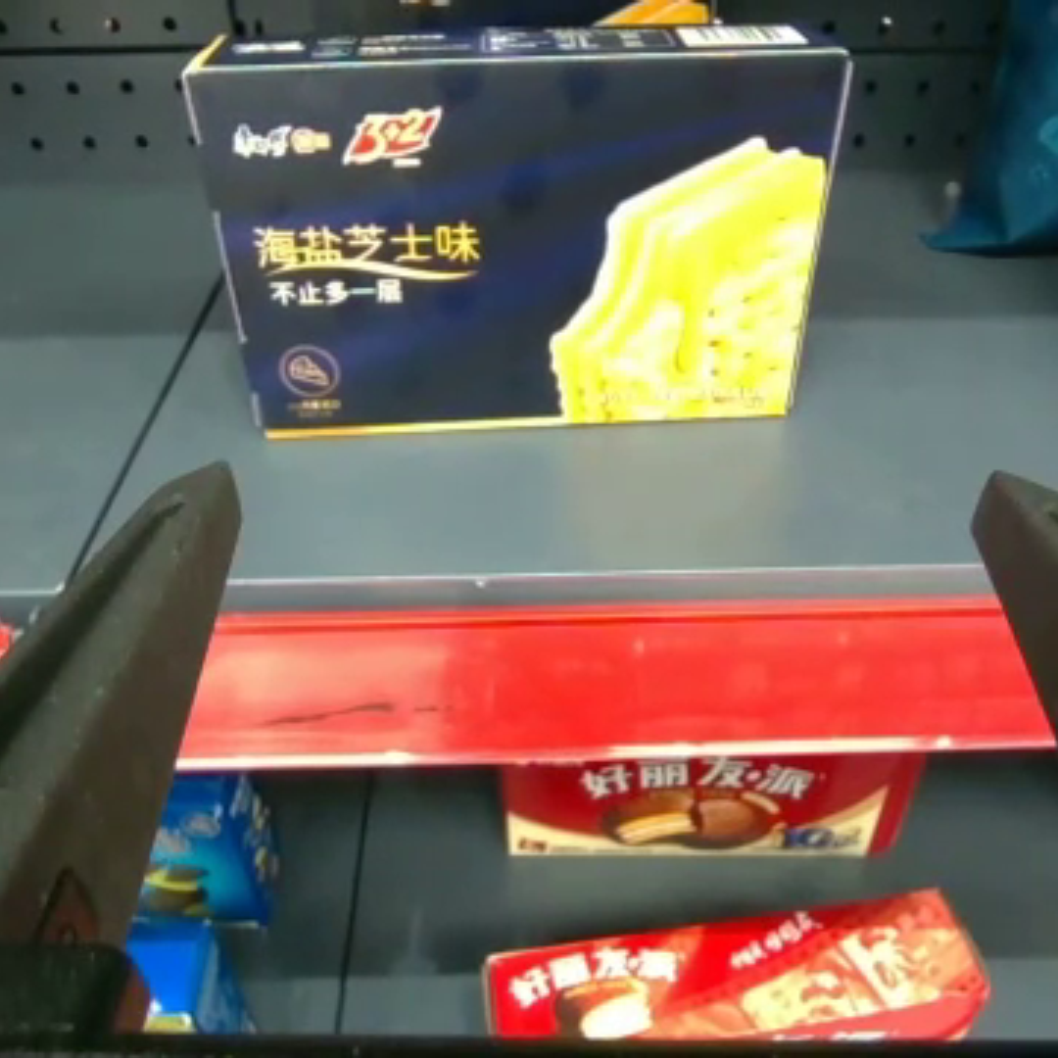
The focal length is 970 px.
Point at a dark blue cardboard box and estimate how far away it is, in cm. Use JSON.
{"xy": [521, 201], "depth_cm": 27.5}
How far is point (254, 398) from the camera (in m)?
0.294
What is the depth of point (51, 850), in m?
0.074
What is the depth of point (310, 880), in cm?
59.8
